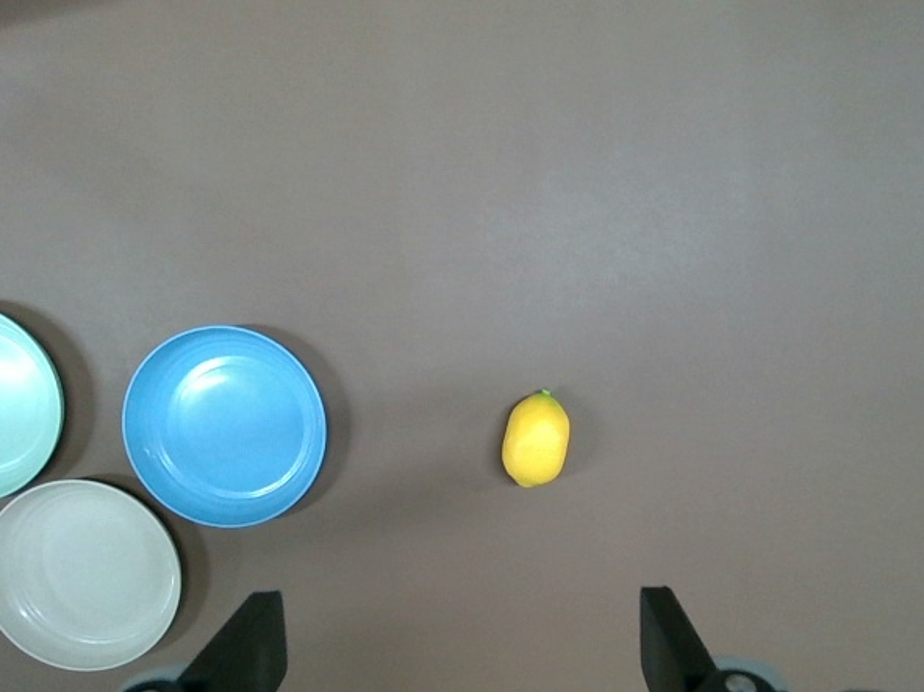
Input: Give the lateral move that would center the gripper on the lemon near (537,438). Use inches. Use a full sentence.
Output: In the left-right direction, the lemon near (537,438) is displaced from the claw by 1.7 inches to the right.
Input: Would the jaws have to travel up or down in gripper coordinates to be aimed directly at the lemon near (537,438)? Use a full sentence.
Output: To aim directly at the lemon near (537,438), the end effector must shift, in its own frame, down.
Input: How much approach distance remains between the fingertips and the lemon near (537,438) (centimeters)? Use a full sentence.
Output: The gripper's remaining advance to be level with the lemon near (537,438) is 36.9 centimeters.
